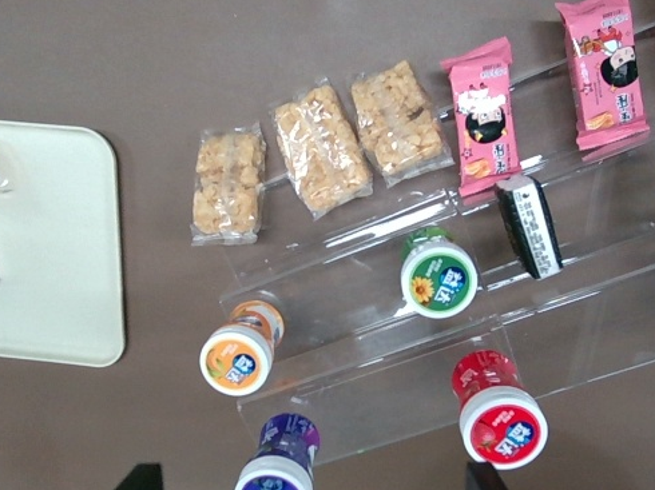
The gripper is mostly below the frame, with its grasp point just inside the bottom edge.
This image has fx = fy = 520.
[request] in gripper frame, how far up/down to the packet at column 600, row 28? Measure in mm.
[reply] 230 mm up
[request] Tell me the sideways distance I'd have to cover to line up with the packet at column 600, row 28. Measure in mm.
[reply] 208 mm to the right
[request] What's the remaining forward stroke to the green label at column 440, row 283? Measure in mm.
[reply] ~225 mm
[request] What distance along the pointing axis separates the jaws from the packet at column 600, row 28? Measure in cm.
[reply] ~28.8 cm
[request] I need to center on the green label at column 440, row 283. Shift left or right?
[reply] Right
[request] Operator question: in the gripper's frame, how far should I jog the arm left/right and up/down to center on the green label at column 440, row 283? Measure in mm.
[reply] 73 mm to the right; 30 mm up
